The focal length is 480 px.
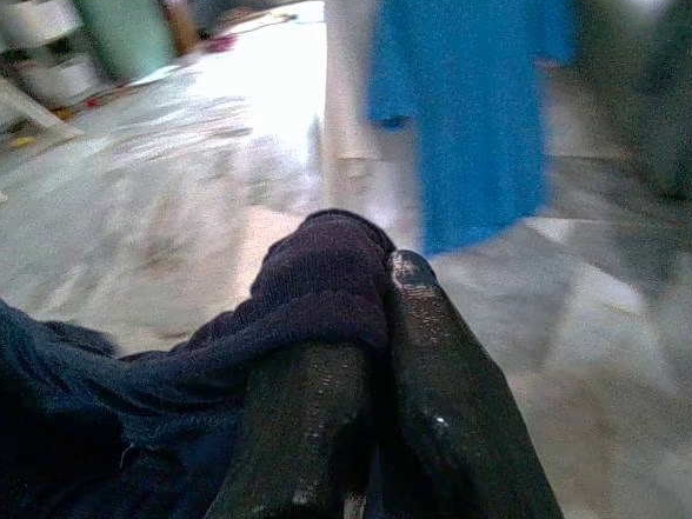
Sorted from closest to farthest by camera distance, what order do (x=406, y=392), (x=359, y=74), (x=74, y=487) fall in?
(x=406, y=392)
(x=74, y=487)
(x=359, y=74)

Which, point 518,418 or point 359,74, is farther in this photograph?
point 359,74

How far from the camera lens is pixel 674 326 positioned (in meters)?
0.91

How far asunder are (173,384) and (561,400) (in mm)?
899

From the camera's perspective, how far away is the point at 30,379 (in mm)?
138

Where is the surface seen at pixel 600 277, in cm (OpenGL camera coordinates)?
(53.9, -3.8, -101.2)

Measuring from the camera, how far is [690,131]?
0.98 meters

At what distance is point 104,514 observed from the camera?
0.403 ft

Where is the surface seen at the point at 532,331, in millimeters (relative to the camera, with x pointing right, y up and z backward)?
(369, -143, -944)

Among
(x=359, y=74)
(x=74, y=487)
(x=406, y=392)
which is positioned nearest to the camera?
(x=406, y=392)

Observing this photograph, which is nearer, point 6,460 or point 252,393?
point 252,393

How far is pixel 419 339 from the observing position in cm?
6.4

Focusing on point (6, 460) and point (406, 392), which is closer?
point (406, 392)

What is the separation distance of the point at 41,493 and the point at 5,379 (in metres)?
0.04

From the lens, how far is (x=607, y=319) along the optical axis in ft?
3.08

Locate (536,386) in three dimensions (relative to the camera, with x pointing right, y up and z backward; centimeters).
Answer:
(34.8, -23.3, -87.4)

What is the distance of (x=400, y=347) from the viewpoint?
0.209ft

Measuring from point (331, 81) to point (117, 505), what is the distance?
29.35 inches

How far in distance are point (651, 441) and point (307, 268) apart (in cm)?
95.4

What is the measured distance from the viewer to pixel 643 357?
0.88 metres

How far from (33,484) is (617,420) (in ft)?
3.02

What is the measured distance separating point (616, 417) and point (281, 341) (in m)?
0.94

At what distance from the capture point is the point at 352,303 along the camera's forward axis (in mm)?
68
